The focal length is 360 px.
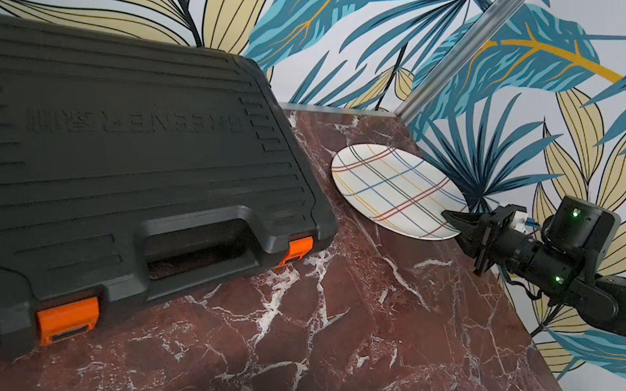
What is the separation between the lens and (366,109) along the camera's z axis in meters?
0.860

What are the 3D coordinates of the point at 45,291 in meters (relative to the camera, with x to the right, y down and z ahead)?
(-0.181, 0.062, 0.248)

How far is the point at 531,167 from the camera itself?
745mm

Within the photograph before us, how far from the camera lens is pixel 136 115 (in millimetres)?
370

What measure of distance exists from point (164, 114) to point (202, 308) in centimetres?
19.4

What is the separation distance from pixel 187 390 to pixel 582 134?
0.772m

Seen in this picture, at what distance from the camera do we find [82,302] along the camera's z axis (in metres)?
0.266

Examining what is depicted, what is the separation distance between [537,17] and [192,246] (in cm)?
76.3

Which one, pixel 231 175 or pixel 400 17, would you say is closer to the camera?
pixel 231 175

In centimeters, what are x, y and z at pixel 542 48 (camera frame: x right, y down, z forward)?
(45.2, -26.8, 72.2)

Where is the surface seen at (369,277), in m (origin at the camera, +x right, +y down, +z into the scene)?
(0.089, 0.120, 0.545)

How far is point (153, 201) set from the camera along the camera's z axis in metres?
0.329

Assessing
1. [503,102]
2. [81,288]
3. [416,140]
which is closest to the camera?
[81,288]

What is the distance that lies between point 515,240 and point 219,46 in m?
0.495

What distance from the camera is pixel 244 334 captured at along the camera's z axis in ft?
1.276

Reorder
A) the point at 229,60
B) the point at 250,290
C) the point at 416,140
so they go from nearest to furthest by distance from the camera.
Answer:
1. the point at 250,290
2. the point at 229,60
3. the point at 416,140

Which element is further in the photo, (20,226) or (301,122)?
(301,122)

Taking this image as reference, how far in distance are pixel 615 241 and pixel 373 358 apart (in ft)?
1.738

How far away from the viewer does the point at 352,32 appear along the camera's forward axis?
64.0cm

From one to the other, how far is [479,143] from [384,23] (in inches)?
13.59

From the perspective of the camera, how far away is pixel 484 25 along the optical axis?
0.784 m

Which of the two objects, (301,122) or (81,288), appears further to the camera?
(301,122)

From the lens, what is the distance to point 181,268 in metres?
0.382
